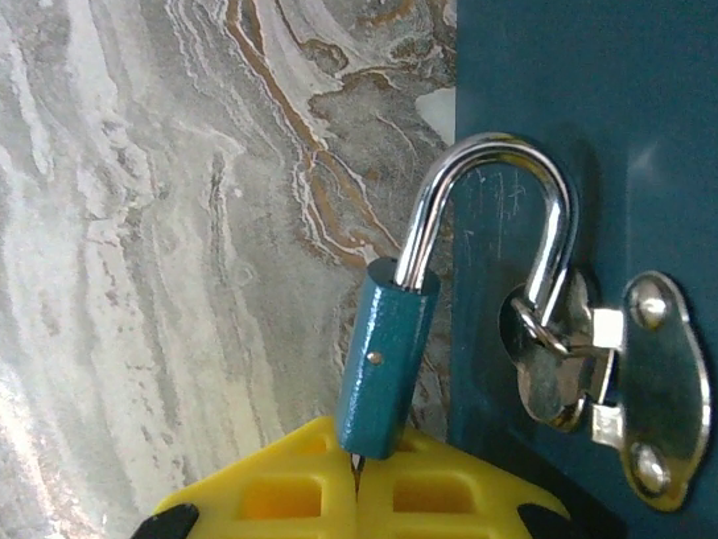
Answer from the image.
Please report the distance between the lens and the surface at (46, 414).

9.9 centimetres

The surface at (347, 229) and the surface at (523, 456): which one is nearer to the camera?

The surface at (523, 456)

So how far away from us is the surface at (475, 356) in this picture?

10.1 centimetres

